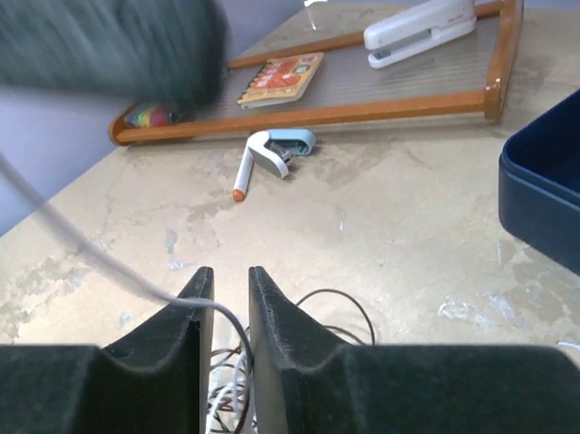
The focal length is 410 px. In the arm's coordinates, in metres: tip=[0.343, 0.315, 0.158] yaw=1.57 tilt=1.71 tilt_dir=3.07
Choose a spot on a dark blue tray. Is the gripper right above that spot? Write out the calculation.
Dark blue tray: at (559, 201)
Spot straight below the gripper: (340, 424)
Gap right in the picture ≈ 0.149 m
Gap up in the picture ≈ 0.069 m
Picture right, in the arm's axes = (cos(yaw), sin(yaw)) = (cos(1.57), sin(1.57)) = (0.001, 1.000)
Picture up, in the arm's axes = (-sin(yaw), cos(yaw)) = (-1.000, 0.001)
Move = gap right × picture right + gap up × picture up = 0.149 × (0.001, 1.000) + 0.069 × (-1.000, 0.001) = (-0.069, 0.149) m
New position = tip + move = (0.343, 0.315) + (-0.069, 0.149) = (0.274, 0.464) m
Distance to move = √((-0.069)² + 0.149²) = 0.164 m
Lined up (within 0.02 m)? 0.164 ≥ 0.02, so no
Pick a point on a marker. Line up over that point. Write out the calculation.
Marker: at (247, 162)
Spot straight below the gripper: (340, 424)
Gap right in the picture ≈ -0.043 m
Gap up in the picture ≈ 0.279 m
Picture right, in the arm's axes = (cos(yaw), sin(yaw)) = (cos(1.57), sin(1.57)) = (0.001, 1.000)
Picture up, in the arm's axes = (-sin(yaw), cos(yaw)) = (-1.000, 0.001)
Move = gap right × picture right + gap up × picture up = -0.043 × (0.001, 1.000) + 0.279 × (-1.000, 0.001) = (-0.279, -0.043) m
New position = tip + move = (0.343, 0.315) + (-0.279, -0.043) = (0.064, 0.272) m
Distance to move = √((-0.279)² + (-0.043)²) = 0.282 m
Lined up before the move (within 0.02 m)? 0.282 ≥ 0.02, so no
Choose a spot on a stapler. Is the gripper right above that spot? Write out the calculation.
Stapler: at (435, 23)
Spot straight below the gripper: (340, 424)
Gap right in the picture ≈ 0.178 m
Gap up in the picture ≈ 0.332 m
Picture right, in the arm's axes = (cos(yaw), sin(yaw)) = (cos(1.57), sin(1.57)) = (0.001, 1.000)
Picture up, in the arm's axes = (-sin(yaw), cos(yaw)) = (-1.000, 0.001)
Move = gap right × picture right + gap up × picture up = 0.178 × (0.001, 1.000) + 0.332 × (-1.000, 0.001) = (-0.332, 0.178) m
New position = tip + move = (0.343, 0.315) + (-0.332, 0.178) = (0.011, 0.493) m
Distance to move = √((-0.332)² + 0.178²) = 0.377 m
Lined up (within 0.02 m)? 0.377 ≥ 0.02, so no
